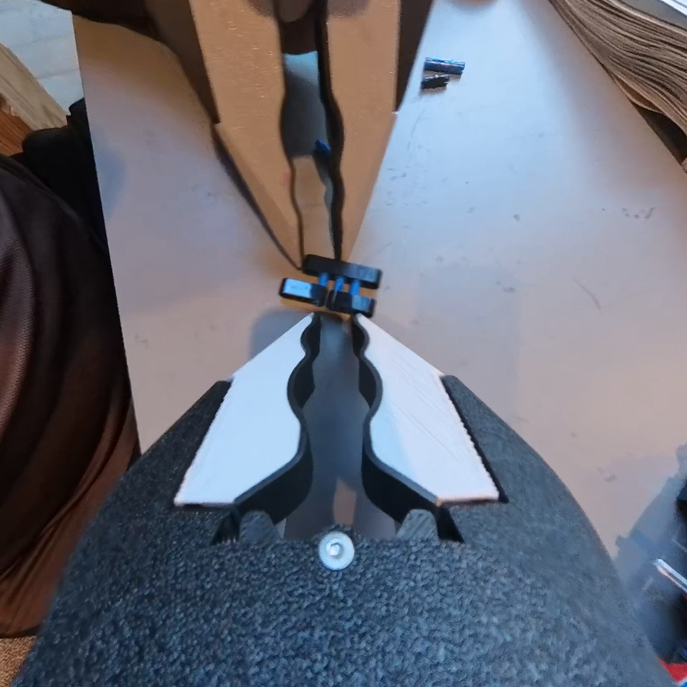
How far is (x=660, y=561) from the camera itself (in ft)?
0.391

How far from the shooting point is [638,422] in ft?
0.488

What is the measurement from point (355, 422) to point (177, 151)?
0.177 m

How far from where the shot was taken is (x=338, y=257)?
0.157 m

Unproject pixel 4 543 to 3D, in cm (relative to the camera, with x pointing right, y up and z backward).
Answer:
(-19.7, -11.6, -17.8)

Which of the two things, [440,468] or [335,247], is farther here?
[335,247]

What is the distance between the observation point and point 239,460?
0.070 meters

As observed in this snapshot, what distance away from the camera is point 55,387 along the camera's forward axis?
0.182 m

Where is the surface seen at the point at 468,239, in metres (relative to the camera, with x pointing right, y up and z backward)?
(0.066, 0.056, -0.169)

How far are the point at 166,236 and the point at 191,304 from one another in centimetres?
4.1

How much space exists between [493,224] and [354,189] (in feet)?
0.281

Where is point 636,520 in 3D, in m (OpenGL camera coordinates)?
(0.129, -0.078, -0.139)

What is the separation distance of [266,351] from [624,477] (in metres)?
0.168

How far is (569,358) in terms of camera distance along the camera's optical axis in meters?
0.155

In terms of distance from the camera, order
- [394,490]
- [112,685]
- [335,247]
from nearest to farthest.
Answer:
[112,685] < [394,490] < [335,247]

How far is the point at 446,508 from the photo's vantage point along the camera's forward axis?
62 mm

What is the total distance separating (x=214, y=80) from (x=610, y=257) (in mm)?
198

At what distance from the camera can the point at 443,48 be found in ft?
0.652

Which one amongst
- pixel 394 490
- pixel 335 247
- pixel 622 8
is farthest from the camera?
pixel 622 8

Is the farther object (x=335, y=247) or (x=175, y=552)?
(x=335, y=247)

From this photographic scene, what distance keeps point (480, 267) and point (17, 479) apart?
0.275m

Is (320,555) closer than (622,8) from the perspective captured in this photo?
Yes

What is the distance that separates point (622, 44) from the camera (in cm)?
18.5
